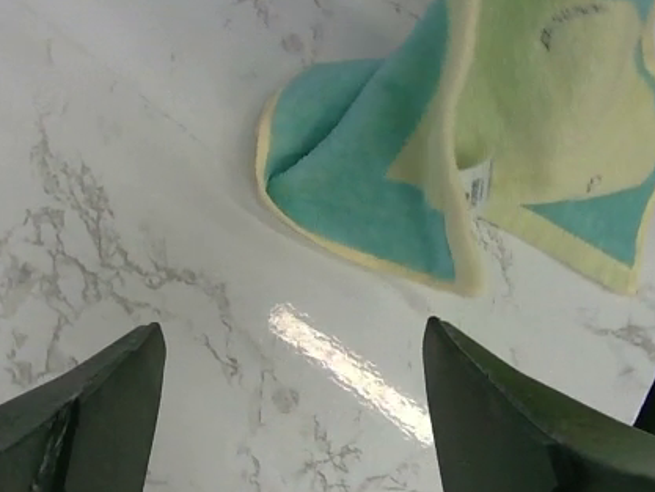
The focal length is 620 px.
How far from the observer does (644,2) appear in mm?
265

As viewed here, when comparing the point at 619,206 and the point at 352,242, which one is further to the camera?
the point at 619,206

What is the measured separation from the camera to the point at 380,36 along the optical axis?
1.197ft

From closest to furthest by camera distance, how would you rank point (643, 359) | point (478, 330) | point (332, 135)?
point (332, 135) → point (478, 330) → point (643, 359)

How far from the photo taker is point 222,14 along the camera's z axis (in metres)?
0.340

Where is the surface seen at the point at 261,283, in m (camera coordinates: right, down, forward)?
(-0.033, 0.019, 0.308)

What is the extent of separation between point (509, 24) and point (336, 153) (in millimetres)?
97

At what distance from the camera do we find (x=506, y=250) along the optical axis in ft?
1.155

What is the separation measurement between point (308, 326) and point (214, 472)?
8.3cm

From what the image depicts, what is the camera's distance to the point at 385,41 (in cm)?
36.4

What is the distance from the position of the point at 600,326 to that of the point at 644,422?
5.8cm

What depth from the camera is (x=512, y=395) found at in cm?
9.8

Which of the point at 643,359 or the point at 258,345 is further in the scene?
the point at 643,359

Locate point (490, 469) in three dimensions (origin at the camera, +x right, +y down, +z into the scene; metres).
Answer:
(0.025, 0.034, 0.095)

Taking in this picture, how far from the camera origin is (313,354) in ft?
1.005

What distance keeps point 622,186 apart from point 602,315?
76 mm

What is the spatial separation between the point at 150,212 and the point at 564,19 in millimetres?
206

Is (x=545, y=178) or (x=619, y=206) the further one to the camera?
(x=619, y=206)

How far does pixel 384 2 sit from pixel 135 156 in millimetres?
176

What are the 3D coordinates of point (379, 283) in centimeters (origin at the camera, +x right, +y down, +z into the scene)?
(2.7, 2.0, 32.5)

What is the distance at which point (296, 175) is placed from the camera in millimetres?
309

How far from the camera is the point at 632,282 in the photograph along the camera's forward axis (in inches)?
14.56

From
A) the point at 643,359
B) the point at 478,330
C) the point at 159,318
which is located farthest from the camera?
the point at 643,359
